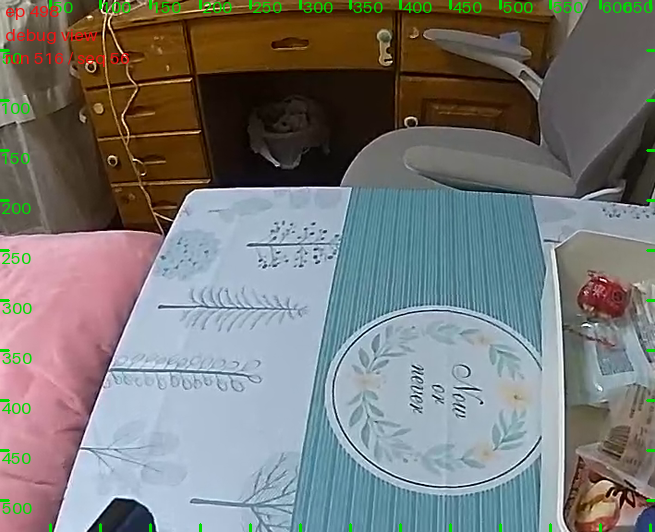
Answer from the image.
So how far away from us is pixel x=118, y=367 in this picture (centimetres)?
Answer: That's 53.1 centimeters.
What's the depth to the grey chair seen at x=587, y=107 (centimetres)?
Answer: I'd say 84.4 centimeters.
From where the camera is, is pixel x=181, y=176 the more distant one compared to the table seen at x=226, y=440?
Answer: Yes.
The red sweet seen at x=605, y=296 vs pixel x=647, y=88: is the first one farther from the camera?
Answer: No.
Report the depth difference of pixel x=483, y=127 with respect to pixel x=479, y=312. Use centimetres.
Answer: About 76.7 centimeters.
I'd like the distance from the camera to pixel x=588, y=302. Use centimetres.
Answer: Close to 48.8 centimeters.
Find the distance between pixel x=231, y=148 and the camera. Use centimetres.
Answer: Around 162.3 centimeters.
